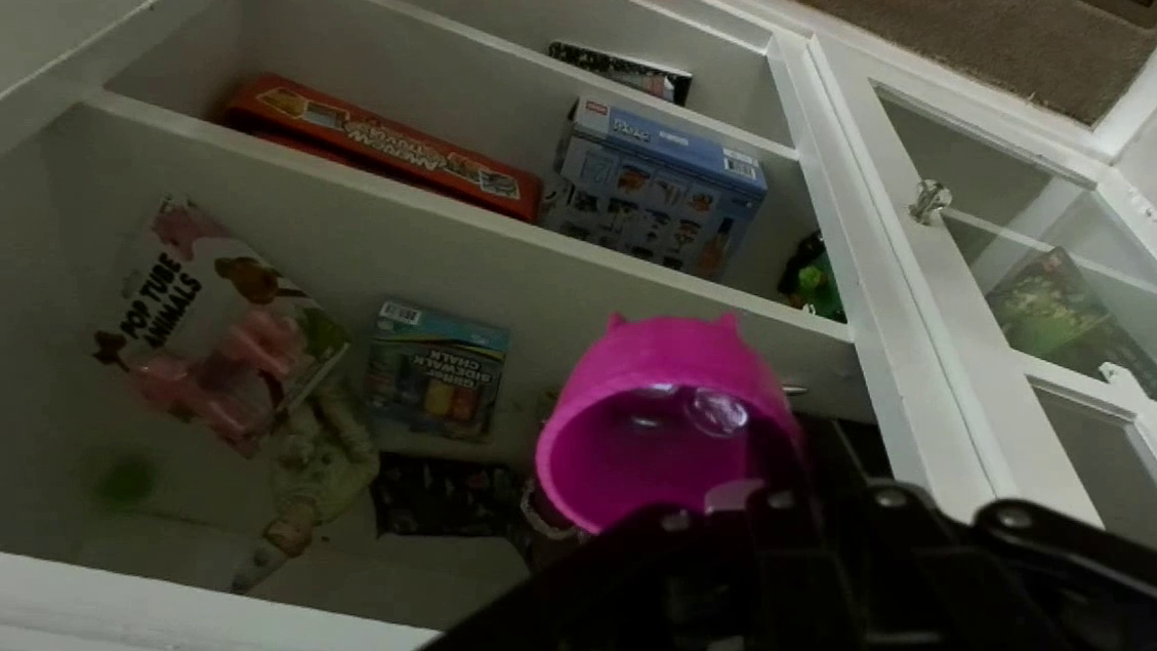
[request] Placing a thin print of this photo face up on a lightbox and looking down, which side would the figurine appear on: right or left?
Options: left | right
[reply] left
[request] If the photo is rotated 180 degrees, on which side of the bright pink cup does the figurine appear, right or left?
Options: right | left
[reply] right
